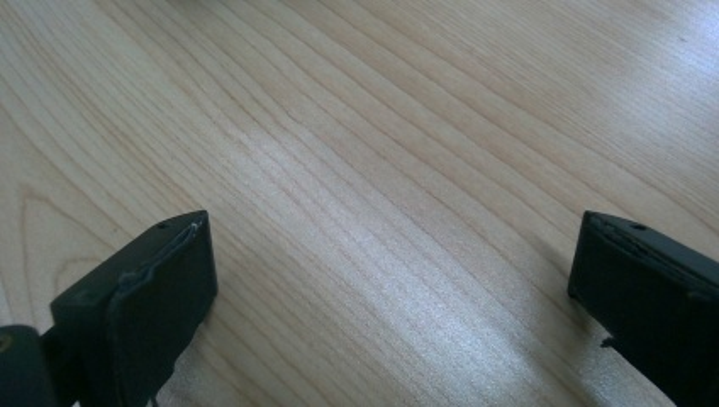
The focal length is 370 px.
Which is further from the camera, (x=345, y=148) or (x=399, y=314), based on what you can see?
(x=345, y=148)

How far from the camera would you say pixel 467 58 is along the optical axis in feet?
0.445

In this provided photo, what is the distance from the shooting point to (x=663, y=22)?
0.143 metres

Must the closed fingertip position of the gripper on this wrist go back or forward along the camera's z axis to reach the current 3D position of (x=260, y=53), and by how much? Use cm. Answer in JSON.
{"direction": "forward", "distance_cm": 2.5}

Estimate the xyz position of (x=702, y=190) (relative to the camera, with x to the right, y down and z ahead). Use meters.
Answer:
(0.104, -0.004, 0.111)

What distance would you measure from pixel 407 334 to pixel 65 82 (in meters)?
0.146

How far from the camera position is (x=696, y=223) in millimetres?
106

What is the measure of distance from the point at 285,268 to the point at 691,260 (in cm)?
8.6

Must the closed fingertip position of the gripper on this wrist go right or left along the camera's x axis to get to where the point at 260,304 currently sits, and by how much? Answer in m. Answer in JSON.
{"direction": "left", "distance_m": 0.035}

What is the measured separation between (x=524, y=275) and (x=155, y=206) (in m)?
0.108

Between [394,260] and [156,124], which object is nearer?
[394,260]

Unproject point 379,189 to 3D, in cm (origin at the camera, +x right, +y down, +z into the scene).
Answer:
(0.6, -0.4, 11.2)

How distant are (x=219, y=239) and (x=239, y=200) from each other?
0.043 ft

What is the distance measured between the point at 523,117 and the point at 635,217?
0.147 feet

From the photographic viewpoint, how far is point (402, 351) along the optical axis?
9.2cm

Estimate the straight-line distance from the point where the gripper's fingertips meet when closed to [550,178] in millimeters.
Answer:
52

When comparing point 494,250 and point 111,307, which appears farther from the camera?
point 494,250

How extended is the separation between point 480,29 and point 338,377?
133 mm

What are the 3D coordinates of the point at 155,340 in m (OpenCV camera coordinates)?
(-0.034, 0.023, 0.062)

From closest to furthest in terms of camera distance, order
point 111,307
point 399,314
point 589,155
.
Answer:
point 111,307
point 399,314
point 589,155

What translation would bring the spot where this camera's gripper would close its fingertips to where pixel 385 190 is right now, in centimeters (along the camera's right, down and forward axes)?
(-0.1, -1.0, -0.1)

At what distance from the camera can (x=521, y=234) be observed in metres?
0.105

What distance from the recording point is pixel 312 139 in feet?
0.393

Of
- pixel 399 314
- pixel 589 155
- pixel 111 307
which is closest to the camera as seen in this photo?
pixel 111 307

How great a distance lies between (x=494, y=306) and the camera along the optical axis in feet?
0.315

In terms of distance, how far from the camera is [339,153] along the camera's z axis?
4.62 inches

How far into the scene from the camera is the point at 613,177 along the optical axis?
0.113m
